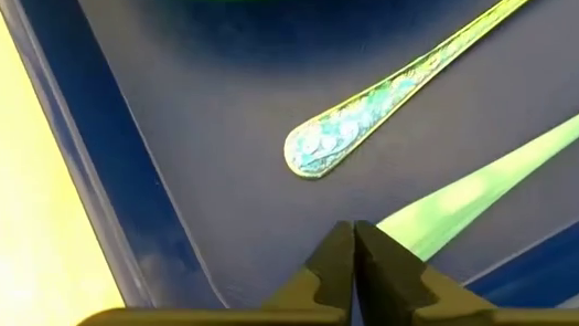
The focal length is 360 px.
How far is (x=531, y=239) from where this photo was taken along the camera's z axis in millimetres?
108

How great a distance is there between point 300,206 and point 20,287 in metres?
0.122

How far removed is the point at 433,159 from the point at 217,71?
3.55 inches

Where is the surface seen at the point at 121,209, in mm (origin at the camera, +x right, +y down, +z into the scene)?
(-57, 16, 124)

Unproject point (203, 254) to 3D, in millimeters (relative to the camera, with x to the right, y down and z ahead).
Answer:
(-32, 34, 134)

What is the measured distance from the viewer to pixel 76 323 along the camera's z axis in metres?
0.144

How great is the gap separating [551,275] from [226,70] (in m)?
0.135

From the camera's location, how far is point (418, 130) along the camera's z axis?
12.4 cm

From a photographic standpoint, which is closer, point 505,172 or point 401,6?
point 505,172

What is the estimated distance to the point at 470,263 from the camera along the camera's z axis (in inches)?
4.41

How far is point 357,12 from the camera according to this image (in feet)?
0.448

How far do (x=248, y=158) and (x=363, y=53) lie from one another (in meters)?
0.059

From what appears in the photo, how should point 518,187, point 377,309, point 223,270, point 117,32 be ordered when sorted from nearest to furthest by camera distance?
point 377,309
point 518,187
point 223,270
point 117,32

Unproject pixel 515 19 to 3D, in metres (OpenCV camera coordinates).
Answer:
(0.081, -0.052, 0.123)

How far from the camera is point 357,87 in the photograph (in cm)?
13.2

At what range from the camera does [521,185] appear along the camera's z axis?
0.364ft

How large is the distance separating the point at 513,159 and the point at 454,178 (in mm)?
20

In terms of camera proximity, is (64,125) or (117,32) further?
(117,32)

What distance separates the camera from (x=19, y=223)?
6.19 inches

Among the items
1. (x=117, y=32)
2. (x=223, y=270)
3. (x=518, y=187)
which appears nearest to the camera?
(x=518, y=187)

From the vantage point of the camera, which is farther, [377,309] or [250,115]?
[250,115]

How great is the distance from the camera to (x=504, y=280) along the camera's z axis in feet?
0.351

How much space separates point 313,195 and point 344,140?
0.022m
